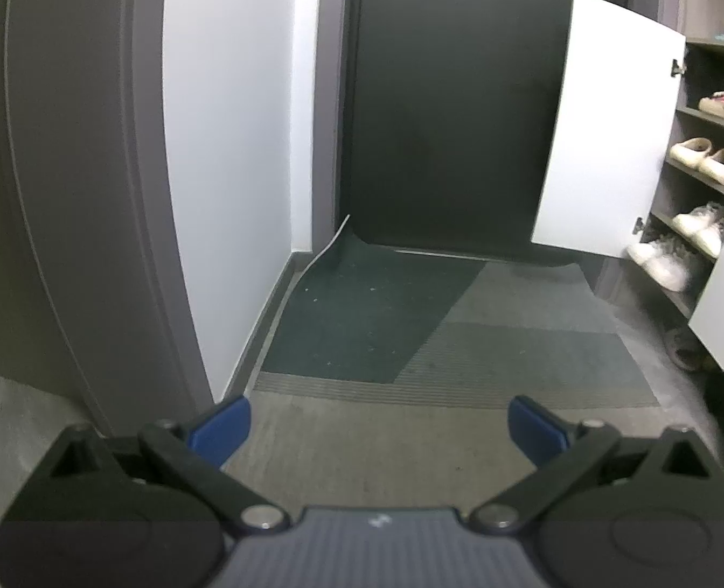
Query: Please compare the point at x=447, y=362 and the dark door seen at x=457, y=110 and say which is nearer to the camera.
Result: point at x=447, y=362
Query: Please compare the point at x=494, y=143 and the point at x=88, y=204 and say which is nearer to the camera.
Result: point at x=88, y=204
Query: Please compare the point at x=659, y=428 and the point at x=439, y=256 and say which is nearer to the camera.
Result: point at x=659, y=428
Query: Please compare the point at x=150, y=127 and the point at x=158, y=232 and say which is nearer to the camera.
Result: point at x=150, y=127
Query: The point at x=447, y=362 from the dark door seen at x=457, y=110, distance? Answer in m. Digits only.
Result: 0.783
